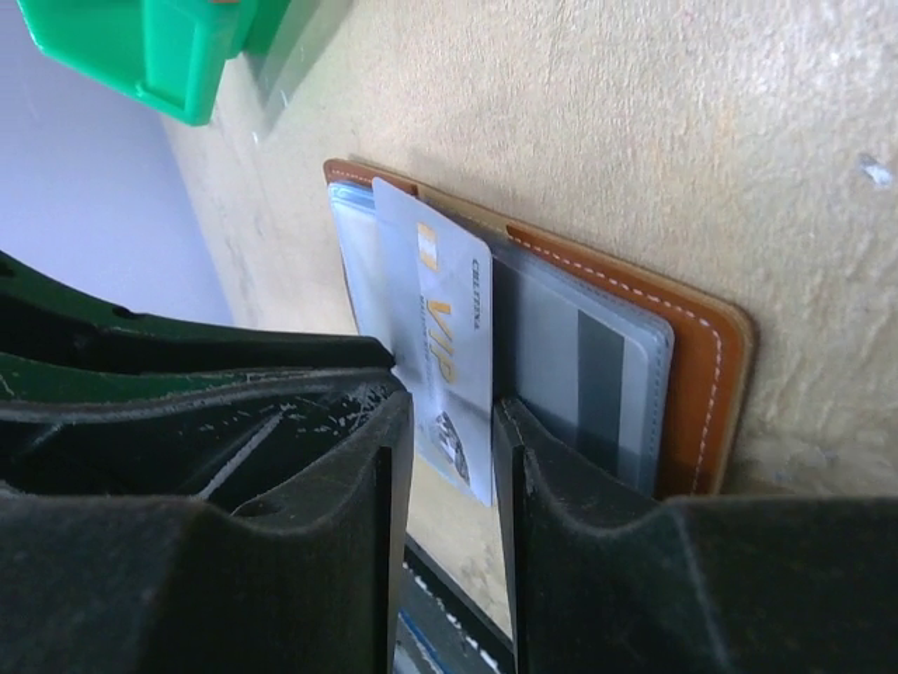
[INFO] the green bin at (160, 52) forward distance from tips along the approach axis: 13.2 centimetres
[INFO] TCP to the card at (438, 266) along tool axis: 1.7 centimetres
